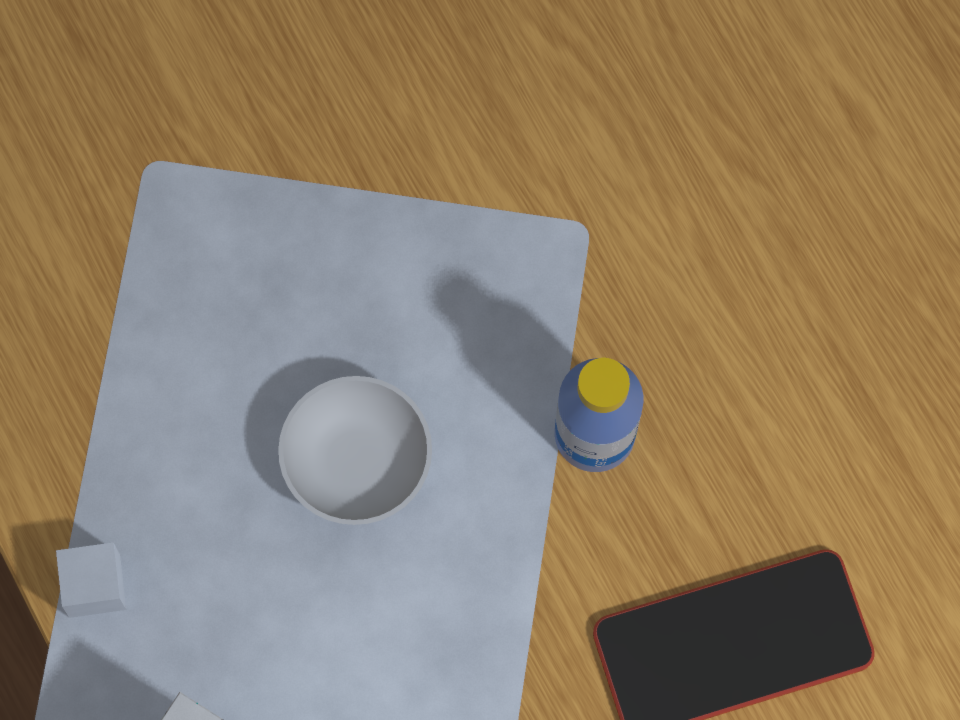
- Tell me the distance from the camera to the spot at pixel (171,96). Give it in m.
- 1.82m
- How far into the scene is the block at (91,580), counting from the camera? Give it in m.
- 1.69m
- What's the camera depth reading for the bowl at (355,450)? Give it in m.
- 1.75m
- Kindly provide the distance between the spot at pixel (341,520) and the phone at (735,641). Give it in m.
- 0.25m
